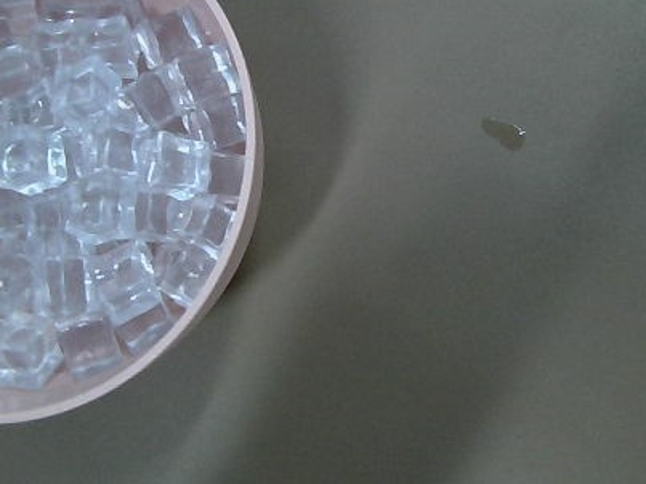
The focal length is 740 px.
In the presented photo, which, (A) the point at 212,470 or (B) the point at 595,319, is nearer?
(B) the point at 595,319

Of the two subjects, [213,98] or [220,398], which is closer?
[213,98]

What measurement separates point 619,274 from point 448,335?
8.0 centimetres

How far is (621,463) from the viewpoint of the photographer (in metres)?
0.32

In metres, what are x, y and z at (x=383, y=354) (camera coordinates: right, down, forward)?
(0.028, 0.052, 0.344)

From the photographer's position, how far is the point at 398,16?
35.6 centimetres

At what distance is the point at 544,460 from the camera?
1.067 ft

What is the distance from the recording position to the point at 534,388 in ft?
1.08

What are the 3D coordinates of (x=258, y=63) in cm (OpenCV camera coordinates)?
(-3.2, -9.0, 37.0)

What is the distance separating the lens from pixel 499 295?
33.5cm

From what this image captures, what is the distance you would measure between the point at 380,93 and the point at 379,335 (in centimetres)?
11.5

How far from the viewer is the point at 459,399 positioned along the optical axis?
33.5 centimetres

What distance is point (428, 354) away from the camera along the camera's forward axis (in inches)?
13.36

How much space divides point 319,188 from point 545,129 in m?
0.11

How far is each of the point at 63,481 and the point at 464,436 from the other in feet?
0.63

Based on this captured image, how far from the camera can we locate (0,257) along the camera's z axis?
12.77 inches

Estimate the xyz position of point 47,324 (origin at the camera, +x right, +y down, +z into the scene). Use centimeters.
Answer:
(-11.5, 3.4, 31.7)

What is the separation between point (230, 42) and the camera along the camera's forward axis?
273 millimetres

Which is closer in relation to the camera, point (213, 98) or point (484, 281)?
point (213, 98)

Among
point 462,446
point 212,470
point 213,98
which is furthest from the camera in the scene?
point 212,470

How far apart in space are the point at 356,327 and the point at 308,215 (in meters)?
0.06

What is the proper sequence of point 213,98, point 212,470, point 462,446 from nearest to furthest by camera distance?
1. point 213,98
2. point 462,446
3. point 212,470

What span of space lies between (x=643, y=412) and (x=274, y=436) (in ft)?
0.54
